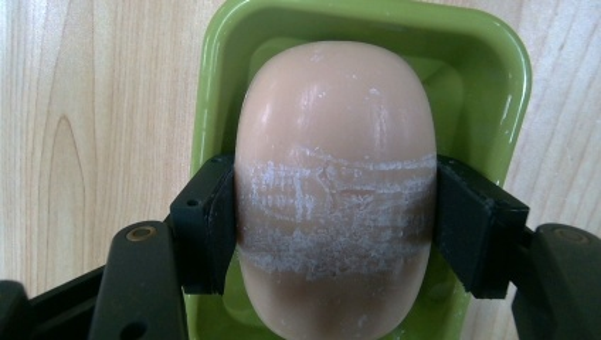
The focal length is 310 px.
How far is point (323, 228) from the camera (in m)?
0.068
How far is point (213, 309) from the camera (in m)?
0.099
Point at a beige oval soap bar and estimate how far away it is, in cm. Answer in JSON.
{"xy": [335, 166], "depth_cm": 6.6}
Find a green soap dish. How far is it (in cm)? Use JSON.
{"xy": [462, 50], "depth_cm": 8.9}
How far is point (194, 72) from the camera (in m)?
0.121
